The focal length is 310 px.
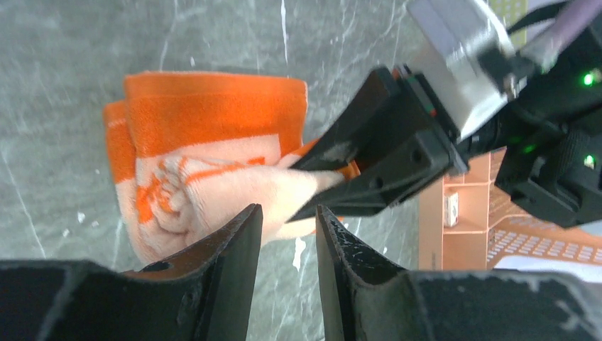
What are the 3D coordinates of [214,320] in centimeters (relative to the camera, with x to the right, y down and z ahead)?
(-1.7, 3.0, 6.1)

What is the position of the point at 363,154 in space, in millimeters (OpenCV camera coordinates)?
(50, -14, 242)

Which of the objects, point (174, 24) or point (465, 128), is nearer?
point (465, 128)

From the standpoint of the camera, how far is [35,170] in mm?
193

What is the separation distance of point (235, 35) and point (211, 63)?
0.123 ft

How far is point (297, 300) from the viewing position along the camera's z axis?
0.35m

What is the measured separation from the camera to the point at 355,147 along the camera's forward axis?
0.23m

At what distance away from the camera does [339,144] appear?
216 millimetres

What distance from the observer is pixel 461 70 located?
150 millimetres

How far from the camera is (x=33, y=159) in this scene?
7.56 inches

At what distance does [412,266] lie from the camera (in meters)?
0.53

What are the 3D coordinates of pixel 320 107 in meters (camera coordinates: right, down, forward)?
(0.023, -0.074, 0.353)

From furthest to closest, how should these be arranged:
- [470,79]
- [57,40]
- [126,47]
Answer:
[126,47]
[57,40]
[470,79]

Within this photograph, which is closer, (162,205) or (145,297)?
(145,297)

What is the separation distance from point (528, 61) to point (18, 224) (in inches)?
11.57

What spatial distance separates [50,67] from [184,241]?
14.1cm

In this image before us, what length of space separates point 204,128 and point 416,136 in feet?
0.52

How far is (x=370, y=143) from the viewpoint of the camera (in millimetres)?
231

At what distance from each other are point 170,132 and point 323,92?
19.2 centimetres

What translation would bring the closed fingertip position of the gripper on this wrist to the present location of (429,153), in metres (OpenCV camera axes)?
(0.077, -0.028, 0.019)

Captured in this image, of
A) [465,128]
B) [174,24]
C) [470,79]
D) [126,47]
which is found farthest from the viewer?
[174,24]

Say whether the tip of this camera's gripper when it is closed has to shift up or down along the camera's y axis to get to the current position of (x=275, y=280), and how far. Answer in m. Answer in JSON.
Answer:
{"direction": "down", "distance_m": 0.100}

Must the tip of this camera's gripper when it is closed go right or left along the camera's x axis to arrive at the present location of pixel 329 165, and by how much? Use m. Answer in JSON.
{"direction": "right", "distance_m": 0.029}

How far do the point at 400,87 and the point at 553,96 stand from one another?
9.2 cm

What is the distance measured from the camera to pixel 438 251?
51.5 centimetres

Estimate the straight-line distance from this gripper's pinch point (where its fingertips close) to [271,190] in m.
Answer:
0.05

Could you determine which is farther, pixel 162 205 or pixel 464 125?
pixel 162 205
